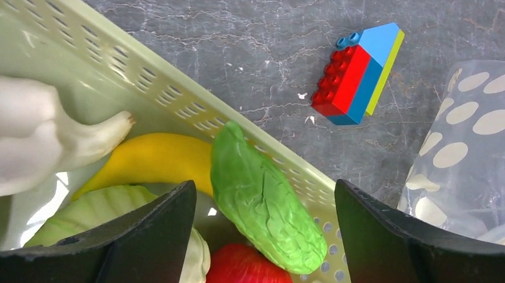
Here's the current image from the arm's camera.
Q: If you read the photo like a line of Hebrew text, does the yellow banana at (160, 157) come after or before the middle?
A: after
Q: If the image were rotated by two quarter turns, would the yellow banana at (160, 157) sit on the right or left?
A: right
